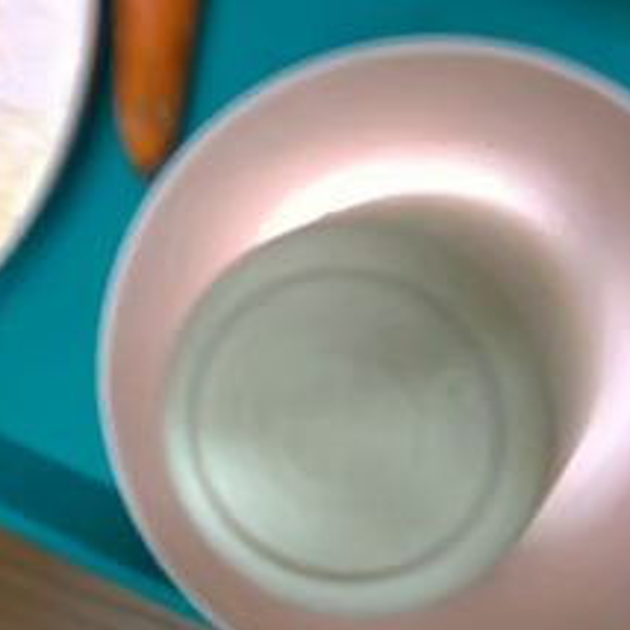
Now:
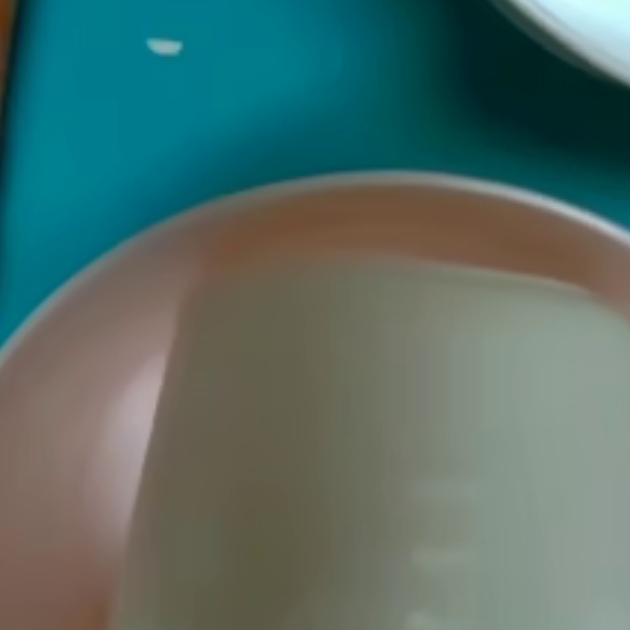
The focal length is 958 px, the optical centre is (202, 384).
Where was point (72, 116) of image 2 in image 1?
out of view
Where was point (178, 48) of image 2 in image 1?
out of view
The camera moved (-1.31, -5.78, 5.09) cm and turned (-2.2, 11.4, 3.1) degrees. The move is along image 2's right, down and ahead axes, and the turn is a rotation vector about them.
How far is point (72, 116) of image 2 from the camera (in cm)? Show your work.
Match in image 1: out of view, so can't triangulate
Depth ~ 16.0 cm
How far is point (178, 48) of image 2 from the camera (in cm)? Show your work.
Match in image 1: out of view, so can't triangulate
Depth ~ 15.7 cm
